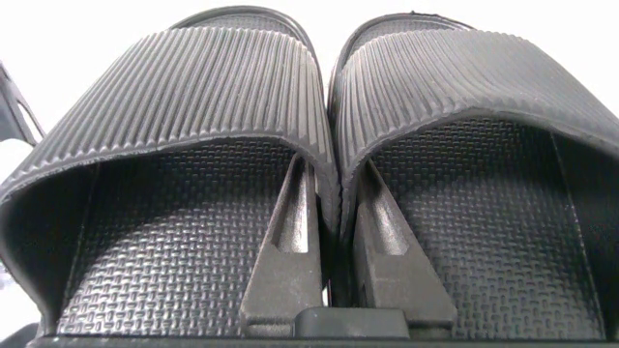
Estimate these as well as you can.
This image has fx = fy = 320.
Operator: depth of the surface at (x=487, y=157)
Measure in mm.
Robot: 122 mm
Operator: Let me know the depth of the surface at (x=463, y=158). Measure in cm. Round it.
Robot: 12 cm
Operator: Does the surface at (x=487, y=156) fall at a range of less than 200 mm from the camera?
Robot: yes
